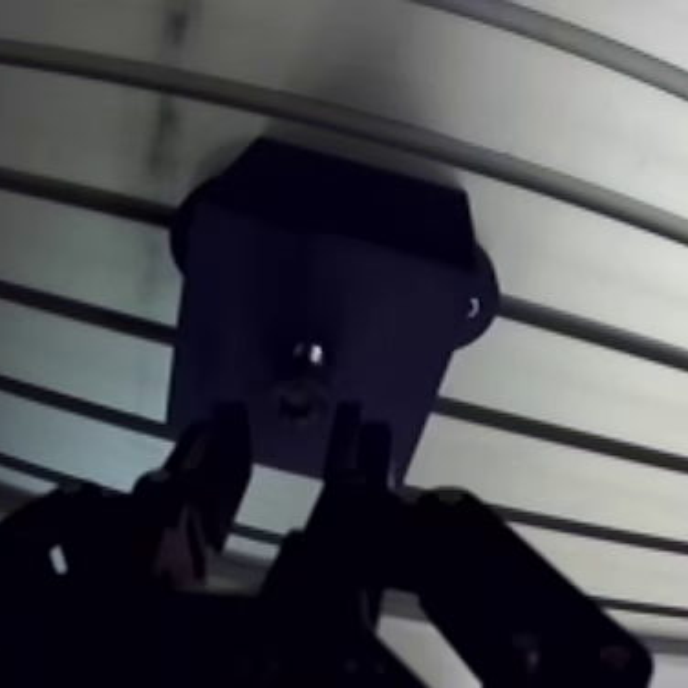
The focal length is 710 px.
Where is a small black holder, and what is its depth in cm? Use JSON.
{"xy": [337, 268], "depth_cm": 17.5}
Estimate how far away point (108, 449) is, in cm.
30.0
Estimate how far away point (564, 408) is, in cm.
28.3
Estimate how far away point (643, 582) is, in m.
0.344
